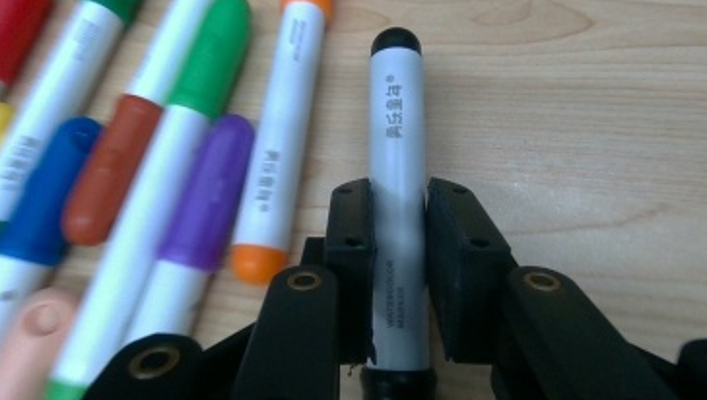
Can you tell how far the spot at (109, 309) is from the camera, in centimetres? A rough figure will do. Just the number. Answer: 11
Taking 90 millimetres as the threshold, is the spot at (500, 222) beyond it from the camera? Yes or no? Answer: yes
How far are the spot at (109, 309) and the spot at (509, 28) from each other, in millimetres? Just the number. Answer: 150
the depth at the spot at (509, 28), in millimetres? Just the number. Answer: 141
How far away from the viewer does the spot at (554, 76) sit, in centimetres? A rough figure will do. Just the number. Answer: 13
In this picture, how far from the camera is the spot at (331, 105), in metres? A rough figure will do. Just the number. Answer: 0.14
